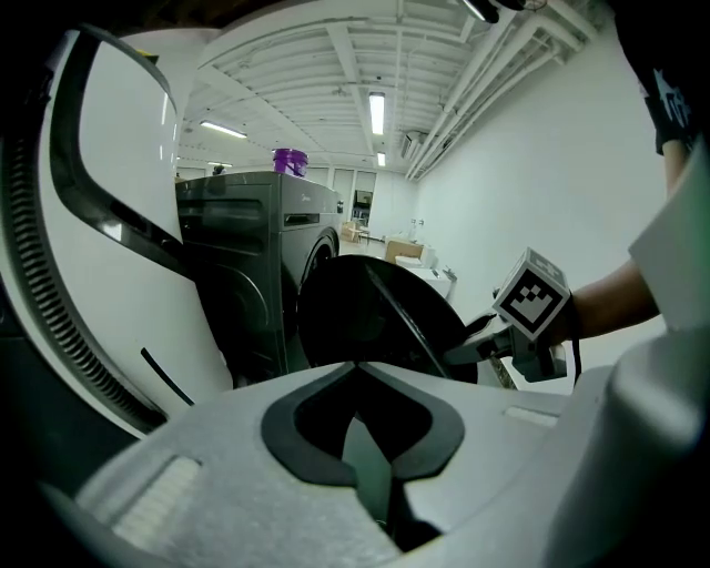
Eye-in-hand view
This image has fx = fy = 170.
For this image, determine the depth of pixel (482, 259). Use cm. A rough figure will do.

Estimated at 138 cm.

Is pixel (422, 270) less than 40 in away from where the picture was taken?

Nope

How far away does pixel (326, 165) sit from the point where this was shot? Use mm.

About 4940 mm from the camera.

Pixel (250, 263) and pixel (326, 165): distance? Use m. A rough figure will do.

5.99 m

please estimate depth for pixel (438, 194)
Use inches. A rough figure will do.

It's roughly 113 in from the lens.

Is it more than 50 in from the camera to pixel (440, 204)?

Yep

